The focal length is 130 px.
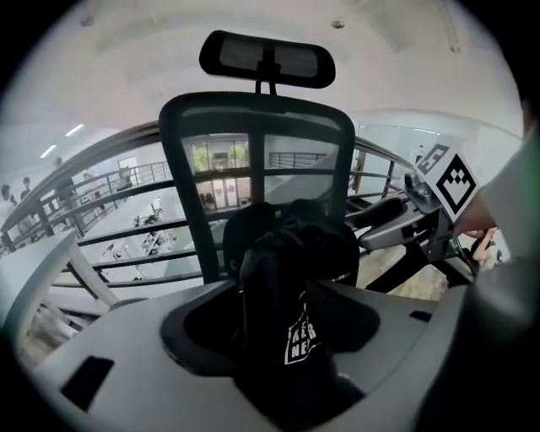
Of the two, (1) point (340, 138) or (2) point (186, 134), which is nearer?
(2) point (186, 134)

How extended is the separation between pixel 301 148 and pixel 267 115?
0.421 feet

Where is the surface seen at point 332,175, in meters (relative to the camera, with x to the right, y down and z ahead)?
(0.193, -0.129, 0.370)

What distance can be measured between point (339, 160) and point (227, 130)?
13.19 inches

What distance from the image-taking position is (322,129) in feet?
1.044

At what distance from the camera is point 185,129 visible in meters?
0.224

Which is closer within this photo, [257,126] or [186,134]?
[186,134]

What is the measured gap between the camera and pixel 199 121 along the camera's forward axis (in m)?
0.231

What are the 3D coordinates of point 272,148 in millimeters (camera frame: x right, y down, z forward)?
(5, -178, 311)

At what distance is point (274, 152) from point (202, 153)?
179 mm

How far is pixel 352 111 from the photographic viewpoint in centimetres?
264.8

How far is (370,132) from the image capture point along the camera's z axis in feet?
10.849

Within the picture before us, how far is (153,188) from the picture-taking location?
0.378 meters

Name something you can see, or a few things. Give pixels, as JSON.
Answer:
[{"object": "bag", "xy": [287, 288]}]

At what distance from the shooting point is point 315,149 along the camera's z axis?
1.106 ft

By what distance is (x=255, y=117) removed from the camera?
272 millimetres

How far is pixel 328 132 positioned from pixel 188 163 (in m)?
0.393

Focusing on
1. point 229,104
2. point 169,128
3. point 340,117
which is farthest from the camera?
point 340,117
